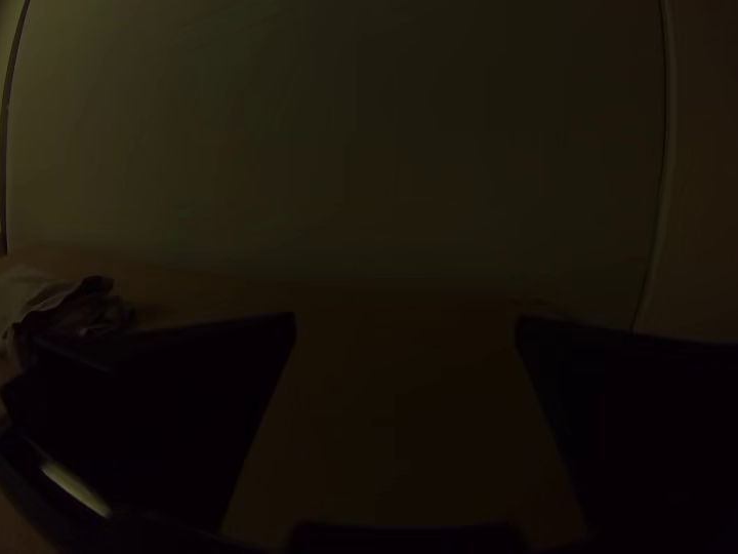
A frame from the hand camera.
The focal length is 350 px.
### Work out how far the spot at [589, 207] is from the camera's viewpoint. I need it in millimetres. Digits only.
532

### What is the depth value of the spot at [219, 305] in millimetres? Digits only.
470

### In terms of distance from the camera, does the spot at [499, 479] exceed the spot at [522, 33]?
nope

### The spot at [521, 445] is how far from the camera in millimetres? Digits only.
247

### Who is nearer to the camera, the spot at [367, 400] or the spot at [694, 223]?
spot at [367, 400]

